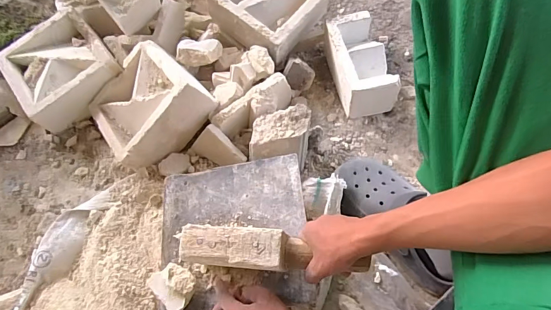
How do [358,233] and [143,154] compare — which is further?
[143,154]

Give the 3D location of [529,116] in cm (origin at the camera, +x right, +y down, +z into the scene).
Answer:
(23.5, -3.5, 33.6)

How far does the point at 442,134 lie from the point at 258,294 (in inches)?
12.17

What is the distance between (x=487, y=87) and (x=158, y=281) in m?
0.50

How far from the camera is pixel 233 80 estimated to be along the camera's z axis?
0.72m

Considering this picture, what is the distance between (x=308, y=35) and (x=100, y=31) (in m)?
0.49

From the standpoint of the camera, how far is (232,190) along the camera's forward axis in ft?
2.09

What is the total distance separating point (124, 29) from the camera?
78.6 cm

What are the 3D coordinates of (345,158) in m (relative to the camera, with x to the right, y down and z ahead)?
(0.142, 0.007, 0.732)

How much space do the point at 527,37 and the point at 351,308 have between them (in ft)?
1.48

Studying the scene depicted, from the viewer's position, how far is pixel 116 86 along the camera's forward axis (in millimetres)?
758

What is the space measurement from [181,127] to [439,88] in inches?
18.81

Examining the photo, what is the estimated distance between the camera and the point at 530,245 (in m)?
0.31

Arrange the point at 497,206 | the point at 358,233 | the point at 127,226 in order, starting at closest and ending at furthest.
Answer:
the point at 497,206, the point at 358,233, the point at 127,226

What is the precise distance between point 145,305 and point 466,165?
0.49 metres

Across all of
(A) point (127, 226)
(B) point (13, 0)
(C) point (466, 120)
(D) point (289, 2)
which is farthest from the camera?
(B) point (13, 0)

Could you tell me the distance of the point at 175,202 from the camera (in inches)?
24.97

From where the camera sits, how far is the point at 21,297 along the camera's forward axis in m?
0.61

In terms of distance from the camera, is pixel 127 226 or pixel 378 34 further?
pixel 378 34

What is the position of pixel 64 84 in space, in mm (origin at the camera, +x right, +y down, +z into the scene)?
(-420, -140, 723)

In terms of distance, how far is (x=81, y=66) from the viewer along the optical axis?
0.76 m

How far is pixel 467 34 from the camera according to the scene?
34.4 cm

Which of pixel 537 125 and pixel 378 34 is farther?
pixel 378 34
